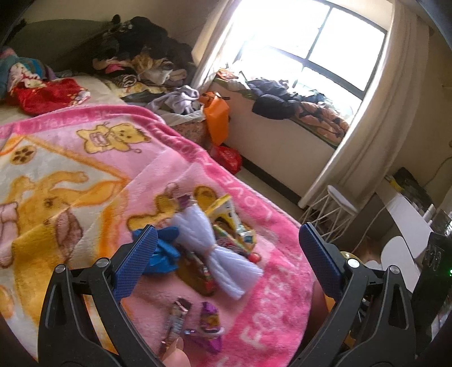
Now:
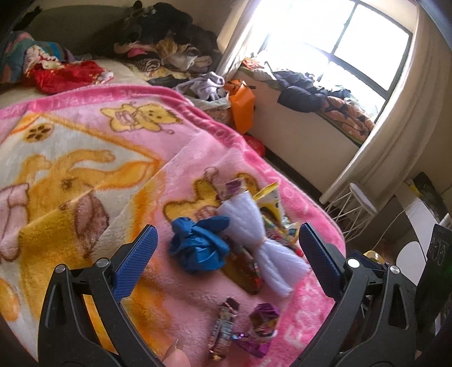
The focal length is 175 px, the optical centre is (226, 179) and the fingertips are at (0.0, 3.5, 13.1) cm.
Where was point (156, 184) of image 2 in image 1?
[120, 201]
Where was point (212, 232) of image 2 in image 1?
[164, 240]
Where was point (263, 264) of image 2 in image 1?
[213, 269]
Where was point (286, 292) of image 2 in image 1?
[238, 294]
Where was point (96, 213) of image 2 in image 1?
[72, 227]
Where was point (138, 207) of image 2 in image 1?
[104, 221]
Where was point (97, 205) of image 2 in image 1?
[72, 220]
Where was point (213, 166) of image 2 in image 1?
[174, 182]
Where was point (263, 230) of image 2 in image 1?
[213, 238]
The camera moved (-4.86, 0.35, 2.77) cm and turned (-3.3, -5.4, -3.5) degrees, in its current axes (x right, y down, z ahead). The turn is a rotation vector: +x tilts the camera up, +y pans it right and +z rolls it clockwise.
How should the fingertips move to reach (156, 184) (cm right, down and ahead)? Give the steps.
Same point in image 1: (120, 201)
Lens distortion: too large to triangulate
Depth: about 21.8 cm
Right of the camera: about -9.1 cm
Down from the camera: about 0.6 cm
From the fingertips = (right, down, depth) - fingertips = (-9.1, 0.6, 21.8) - (0.0, 3.5, 13.1) = (-9.1, -2.9, 8.7) cm
Between the fingers? no
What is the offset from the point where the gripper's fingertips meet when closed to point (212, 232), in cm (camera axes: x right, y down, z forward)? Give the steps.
Same point in image 1: (164, 240)
Lens distortion: too large to triangulate
Depth: about 19.5 cm
Right of the camera = (x - centre x) * depth / focal length = (212 - 226) * 19.5 / 175 = -1.6 cm
Down from the camera = (y - centre y) * depth / focal length = (232 - 179) * 19.5 / 175 = 5.9 cm
From the fingertips = (right, down, depth) - fingertips = (-1.6, 5.9, 19.5) - (0.0, 3.5, 13.1) = (-1.6, 2.4, 6.4) cm
Between the fingers? no
